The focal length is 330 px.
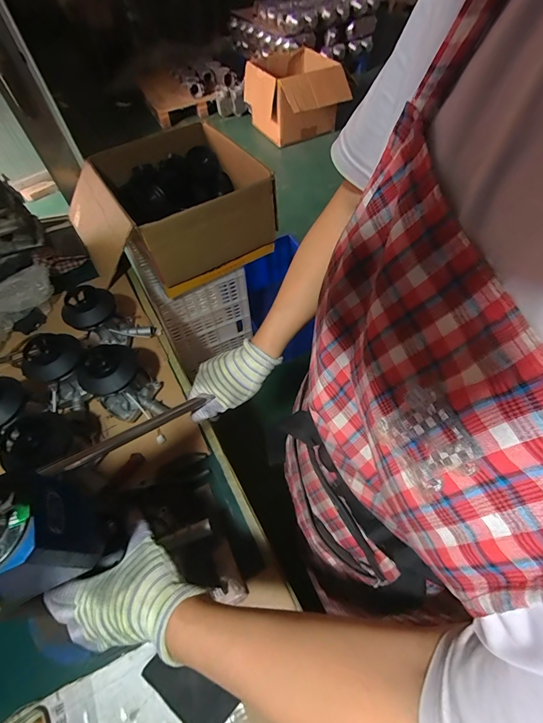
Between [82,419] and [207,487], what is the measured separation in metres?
0.287

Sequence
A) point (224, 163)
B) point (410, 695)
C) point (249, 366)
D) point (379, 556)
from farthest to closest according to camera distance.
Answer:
1. point (224, 163)
2. point (249, 366)
3. point (379, 556)
4. point (410, 695)

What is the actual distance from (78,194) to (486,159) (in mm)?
1220

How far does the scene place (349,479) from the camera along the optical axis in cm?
25.3

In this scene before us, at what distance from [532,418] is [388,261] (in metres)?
0.102

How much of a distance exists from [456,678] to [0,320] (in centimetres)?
98.5

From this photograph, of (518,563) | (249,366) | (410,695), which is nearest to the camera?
(518,563)

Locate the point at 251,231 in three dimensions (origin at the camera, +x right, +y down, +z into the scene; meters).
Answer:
(-0.059, -0.391, 1.000)

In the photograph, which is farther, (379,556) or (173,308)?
(173,308)

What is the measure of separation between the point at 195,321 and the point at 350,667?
1112mm

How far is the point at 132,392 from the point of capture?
66.0cm

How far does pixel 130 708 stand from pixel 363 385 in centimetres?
57.0

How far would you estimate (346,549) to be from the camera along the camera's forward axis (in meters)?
0.323

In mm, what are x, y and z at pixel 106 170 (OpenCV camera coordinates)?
(-519, -599, 1043)

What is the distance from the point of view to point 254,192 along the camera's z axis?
91.3 cm

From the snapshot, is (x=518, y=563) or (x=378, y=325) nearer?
(x=518, y=563)

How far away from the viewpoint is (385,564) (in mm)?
295

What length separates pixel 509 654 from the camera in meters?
0.151

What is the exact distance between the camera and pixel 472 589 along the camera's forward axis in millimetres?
153

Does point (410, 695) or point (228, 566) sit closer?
point (410, 695)

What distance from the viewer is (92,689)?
0.459 meters

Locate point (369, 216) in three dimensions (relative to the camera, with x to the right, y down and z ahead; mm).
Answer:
(61, -90, 205)

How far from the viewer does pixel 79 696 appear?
1.493ft
